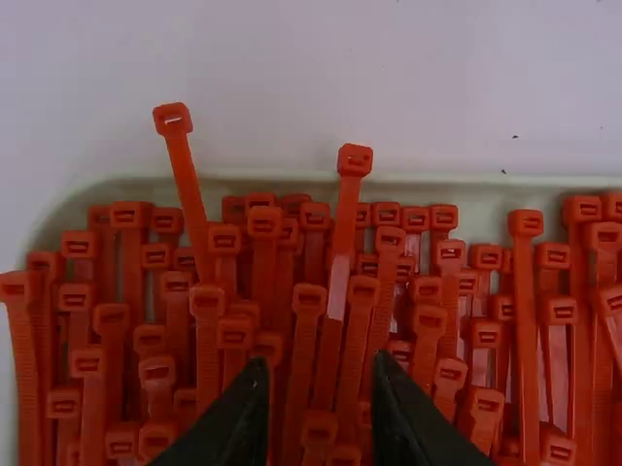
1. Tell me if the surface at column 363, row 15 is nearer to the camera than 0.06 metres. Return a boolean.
False
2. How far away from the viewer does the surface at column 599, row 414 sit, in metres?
Approx. 0.111 metres
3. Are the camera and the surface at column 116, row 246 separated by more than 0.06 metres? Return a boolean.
True
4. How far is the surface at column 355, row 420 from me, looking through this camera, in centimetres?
Approx. 10.7 centimetres
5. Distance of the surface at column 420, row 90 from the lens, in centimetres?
Approx. 13.1 centimetres
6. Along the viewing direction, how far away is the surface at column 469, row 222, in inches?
Approx. 4.8 inches
